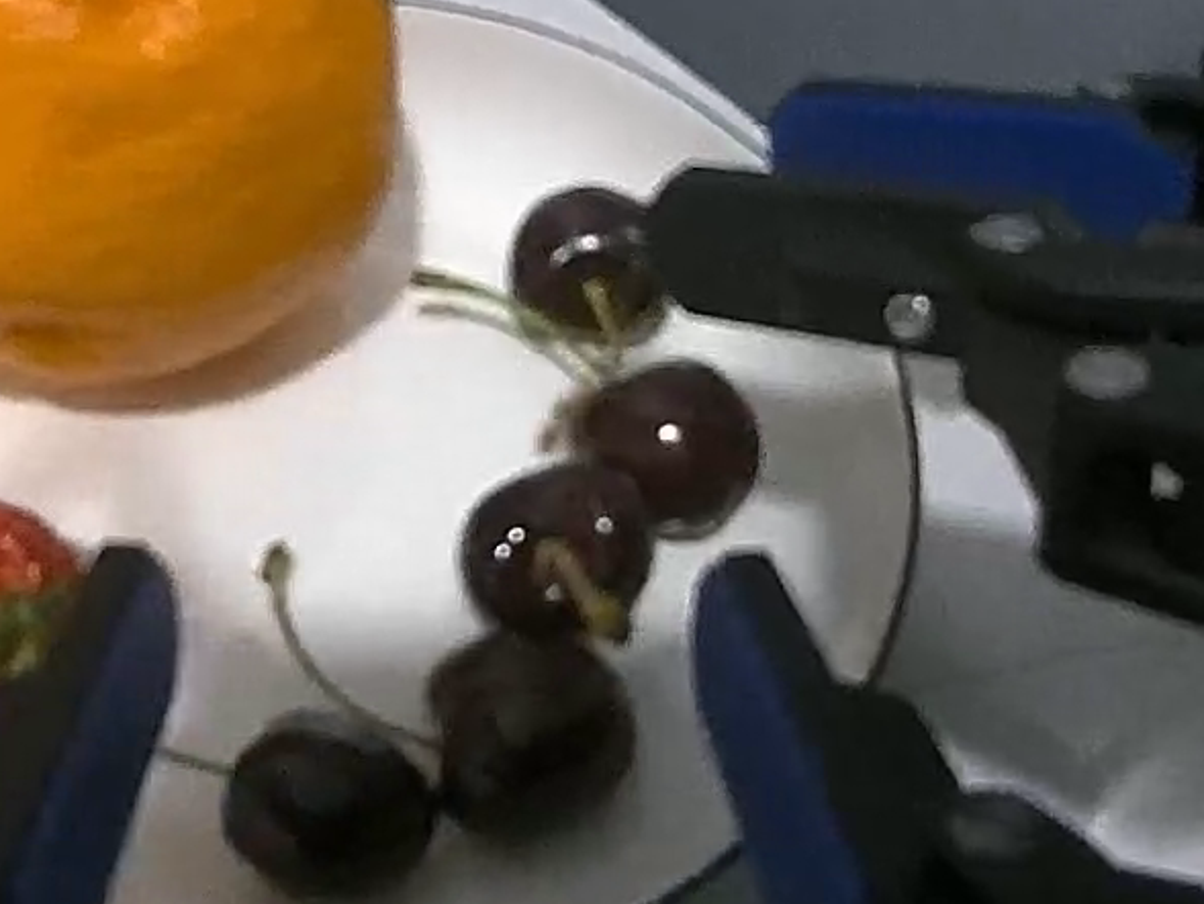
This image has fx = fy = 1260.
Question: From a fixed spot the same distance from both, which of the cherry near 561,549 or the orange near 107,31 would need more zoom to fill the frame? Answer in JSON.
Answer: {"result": "the cherry"}

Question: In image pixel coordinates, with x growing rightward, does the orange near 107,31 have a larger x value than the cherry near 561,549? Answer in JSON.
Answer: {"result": "no"}

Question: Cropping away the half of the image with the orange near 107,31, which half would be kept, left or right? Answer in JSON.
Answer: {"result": "right"}

